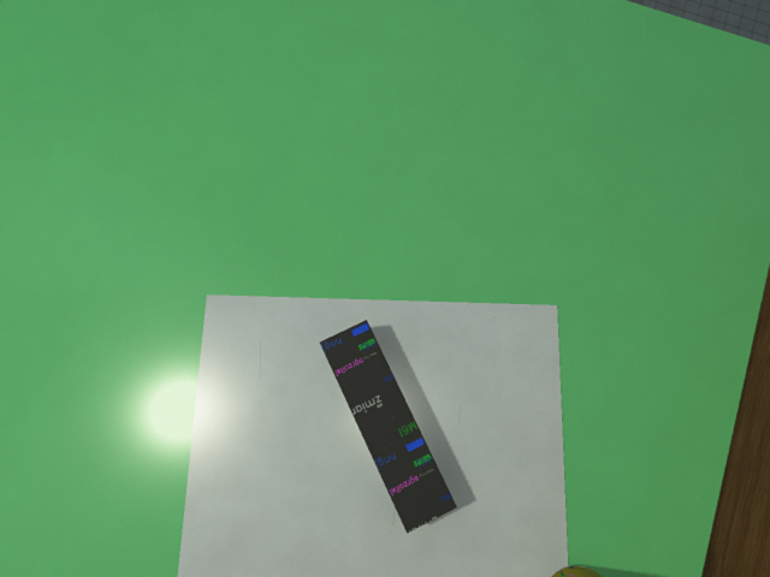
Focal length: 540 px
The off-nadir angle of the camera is 13 deg.
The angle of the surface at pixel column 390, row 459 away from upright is 90 deg.
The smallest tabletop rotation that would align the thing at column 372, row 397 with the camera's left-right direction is 64 deg.
